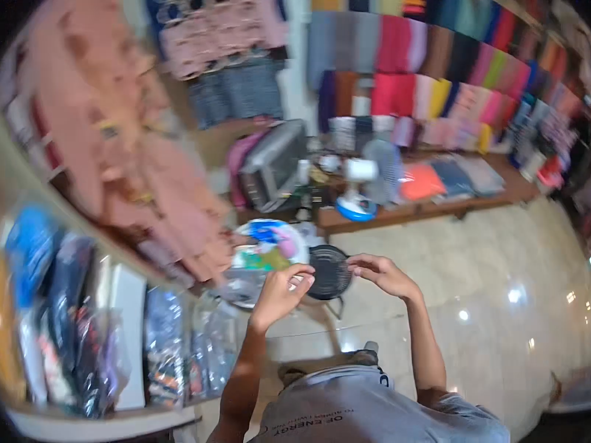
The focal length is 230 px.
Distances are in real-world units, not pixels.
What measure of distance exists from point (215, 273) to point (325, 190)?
85.5 centimetres

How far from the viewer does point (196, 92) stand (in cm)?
86.8

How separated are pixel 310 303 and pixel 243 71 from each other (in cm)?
144.8

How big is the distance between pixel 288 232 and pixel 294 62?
0.845 meters

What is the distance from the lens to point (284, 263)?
100.5 centimetres

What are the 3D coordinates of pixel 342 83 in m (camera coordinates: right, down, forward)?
(0.260, -0.806, 1.121)

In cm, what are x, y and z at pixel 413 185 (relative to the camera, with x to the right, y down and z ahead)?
(81.6, -25.8, 141.0)

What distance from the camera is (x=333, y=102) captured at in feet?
4.113

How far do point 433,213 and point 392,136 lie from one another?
666 millimetres

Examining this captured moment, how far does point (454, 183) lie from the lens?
1.344 metres

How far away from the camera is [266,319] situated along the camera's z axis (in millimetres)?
339

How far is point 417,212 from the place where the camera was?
1527 mm

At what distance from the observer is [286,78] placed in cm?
93.3

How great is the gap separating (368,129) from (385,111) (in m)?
0.172

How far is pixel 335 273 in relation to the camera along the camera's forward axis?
1.028 meters

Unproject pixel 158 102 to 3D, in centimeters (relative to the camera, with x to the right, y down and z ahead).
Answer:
(-51.0, -44.4, 64.5)

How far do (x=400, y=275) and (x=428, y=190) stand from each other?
50.87 inches

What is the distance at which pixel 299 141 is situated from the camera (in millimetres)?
1223
